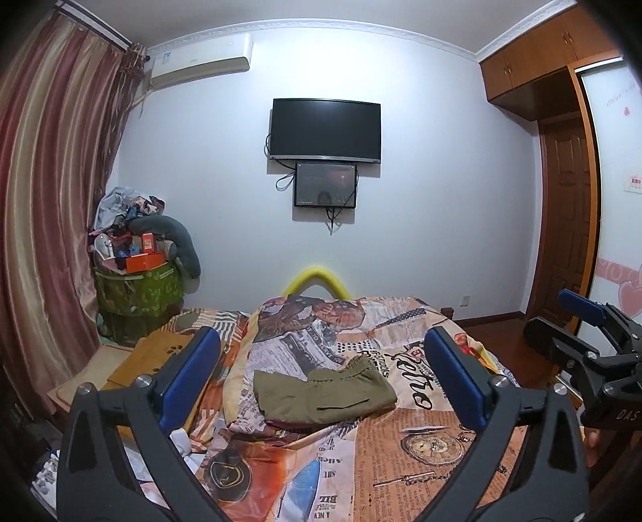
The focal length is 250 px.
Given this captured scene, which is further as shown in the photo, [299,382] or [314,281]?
[314,281]

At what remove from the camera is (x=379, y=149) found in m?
1.482

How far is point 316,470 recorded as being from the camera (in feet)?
1.028

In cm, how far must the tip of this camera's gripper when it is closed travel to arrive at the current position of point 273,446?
43.7

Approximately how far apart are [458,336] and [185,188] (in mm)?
1822

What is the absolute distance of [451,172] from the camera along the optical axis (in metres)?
1.605

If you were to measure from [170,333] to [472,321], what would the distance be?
225.0 cm

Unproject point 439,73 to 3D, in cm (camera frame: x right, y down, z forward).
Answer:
(96.3, -152.1, 142.1)

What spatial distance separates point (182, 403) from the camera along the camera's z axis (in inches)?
2.81

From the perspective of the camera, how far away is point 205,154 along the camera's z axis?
148.4 centimetres

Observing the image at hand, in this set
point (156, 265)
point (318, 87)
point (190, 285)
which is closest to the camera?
point (156, 265)

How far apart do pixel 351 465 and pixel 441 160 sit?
73.77 inches

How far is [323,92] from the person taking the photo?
143.8 cm

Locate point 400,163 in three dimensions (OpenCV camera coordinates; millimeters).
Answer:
(543, -668, 1575)

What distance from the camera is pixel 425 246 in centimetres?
171.2

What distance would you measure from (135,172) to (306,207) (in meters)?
1.433

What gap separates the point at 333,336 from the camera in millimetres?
827

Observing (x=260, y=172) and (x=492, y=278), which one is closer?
(x=260, y=172)

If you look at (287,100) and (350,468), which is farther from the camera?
(287,100)

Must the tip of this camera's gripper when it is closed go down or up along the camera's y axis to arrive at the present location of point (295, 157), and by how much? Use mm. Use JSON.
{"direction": "up", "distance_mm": 675}

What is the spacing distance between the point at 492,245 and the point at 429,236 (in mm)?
673

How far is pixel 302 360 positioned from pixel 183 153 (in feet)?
5.317

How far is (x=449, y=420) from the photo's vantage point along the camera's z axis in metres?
0.431

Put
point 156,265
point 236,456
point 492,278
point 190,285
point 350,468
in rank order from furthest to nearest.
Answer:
point 492,278, point 190,285, point 156,265, point 236,456, point 350,468

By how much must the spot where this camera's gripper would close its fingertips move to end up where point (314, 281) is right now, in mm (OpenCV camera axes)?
(-55, 122, 1563)

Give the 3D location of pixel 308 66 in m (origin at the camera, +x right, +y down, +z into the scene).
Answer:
(-0.099, -1.393, 1.382)

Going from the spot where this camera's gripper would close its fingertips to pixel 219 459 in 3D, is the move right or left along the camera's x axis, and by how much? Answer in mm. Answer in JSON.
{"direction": "left", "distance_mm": 208}
